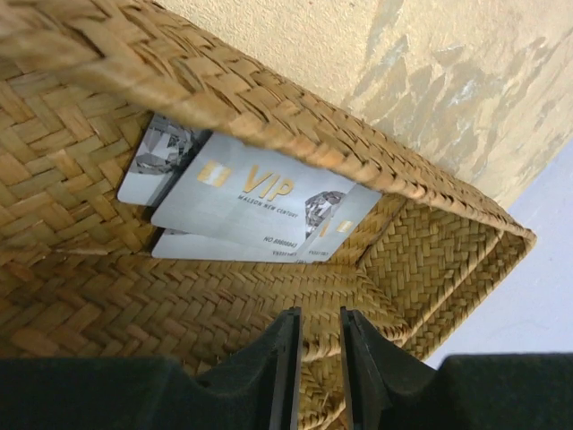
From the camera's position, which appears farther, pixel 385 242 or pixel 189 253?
pixel 385 242

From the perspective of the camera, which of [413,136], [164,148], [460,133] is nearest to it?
[164,148]

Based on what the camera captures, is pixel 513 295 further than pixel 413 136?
Yes

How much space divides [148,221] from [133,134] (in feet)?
0.115

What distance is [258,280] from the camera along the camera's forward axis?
17.9 centimetres

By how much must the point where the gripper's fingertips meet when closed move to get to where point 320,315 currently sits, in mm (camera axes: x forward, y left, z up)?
(41, -4, -11)

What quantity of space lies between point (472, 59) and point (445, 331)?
0.208m

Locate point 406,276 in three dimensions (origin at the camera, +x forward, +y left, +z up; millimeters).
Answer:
(236, -75, -38)

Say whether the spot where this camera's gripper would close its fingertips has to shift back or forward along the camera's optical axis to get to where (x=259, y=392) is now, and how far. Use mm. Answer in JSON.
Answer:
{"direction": "back", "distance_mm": 60}

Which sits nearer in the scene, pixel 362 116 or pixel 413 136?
pixel 362 116

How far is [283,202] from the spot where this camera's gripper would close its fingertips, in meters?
0.052

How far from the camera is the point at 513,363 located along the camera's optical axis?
0.104ft

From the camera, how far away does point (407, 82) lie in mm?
175

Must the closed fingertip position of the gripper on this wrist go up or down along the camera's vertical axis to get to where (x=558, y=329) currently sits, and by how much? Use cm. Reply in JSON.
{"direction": "down", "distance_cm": 7.4}

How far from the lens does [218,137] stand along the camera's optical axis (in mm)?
132

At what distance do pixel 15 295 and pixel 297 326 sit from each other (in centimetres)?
7.9

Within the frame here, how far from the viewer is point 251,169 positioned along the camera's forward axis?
14.8 centimetres

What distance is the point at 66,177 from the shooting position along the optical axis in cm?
11.8

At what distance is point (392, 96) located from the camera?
17.5cm

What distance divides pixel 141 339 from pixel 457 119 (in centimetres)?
20.0

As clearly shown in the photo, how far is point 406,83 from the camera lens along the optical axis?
0.174 m

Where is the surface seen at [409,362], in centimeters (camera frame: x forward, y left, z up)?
(7.3, -2.4, -2.9)

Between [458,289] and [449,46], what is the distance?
200mm

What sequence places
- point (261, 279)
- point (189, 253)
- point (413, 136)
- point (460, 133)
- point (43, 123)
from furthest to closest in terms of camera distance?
1. point (460, 133)
2. point (413, 136)
3. point (261, 279)
4. point (189, 253)
5. point (43, 123)

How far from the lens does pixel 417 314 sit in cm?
22.7

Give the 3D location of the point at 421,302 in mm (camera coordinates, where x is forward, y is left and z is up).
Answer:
(228, -82, -53)

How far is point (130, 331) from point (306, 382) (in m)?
0.177
